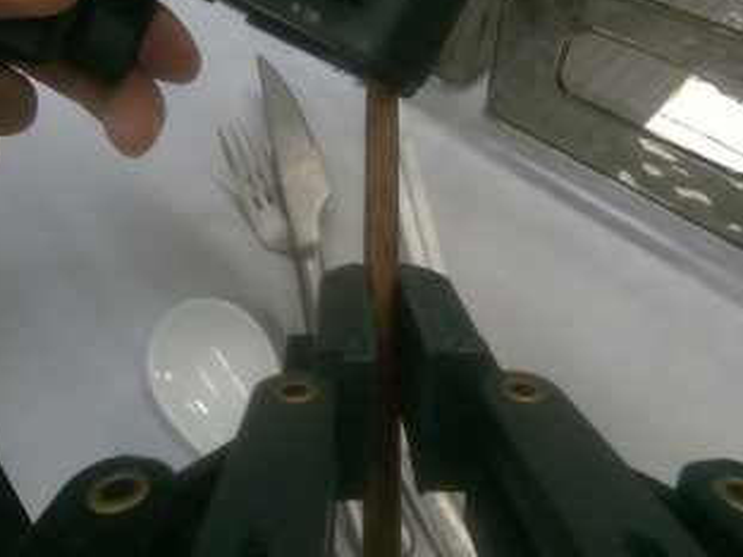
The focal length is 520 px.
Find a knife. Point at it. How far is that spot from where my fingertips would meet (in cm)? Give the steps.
Where the fingertips would meet: pixel (374, 300), depth ≈ 11.2 cm
Knife: pixel (304, 185), depth ≈ 22.0 cm
Ahead = object depth − fingertip depth = 22.0 − 11.2 = 10.8 cm
Right of the fingertips ≈ -2.1 cm
Down from the fingertips ≈ -4.3 cm
Total distance = √(ahead² + right² + down²) = √(10.8² + (-2.1)² + (-4.3)²) = 11.8 cm
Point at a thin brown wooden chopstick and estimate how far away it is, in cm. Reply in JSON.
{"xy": [381, 519], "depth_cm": 8.4}
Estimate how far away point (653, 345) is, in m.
0.187
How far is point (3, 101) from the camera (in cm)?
14.5
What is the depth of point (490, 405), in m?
0.063
